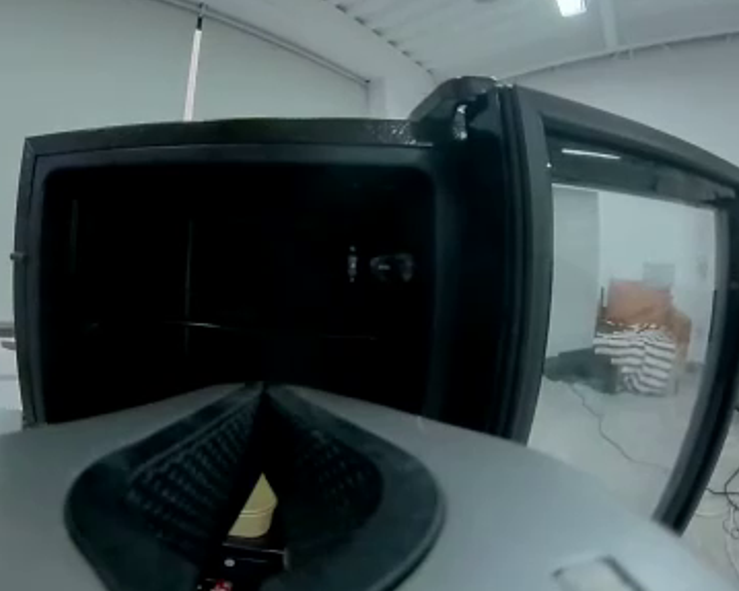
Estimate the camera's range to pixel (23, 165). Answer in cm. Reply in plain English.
In this image, the depth of pixel (23, 165) is roughly 14.0 centimeters.

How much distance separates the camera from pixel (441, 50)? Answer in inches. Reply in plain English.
The distance between the lens and pixel (441, 50) is 102.6 inches.

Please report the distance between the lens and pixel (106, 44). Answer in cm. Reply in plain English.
From the viewpoint of this photo, pixel (106, 44) is 94.3 centimeters away.

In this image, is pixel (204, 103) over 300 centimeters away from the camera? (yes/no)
No.

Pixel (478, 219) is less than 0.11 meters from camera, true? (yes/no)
No.

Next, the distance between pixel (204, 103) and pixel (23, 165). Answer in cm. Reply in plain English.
A string stretched from pixel (204, 103) to pixel (23, 165) would measure 192.0 centimeters.

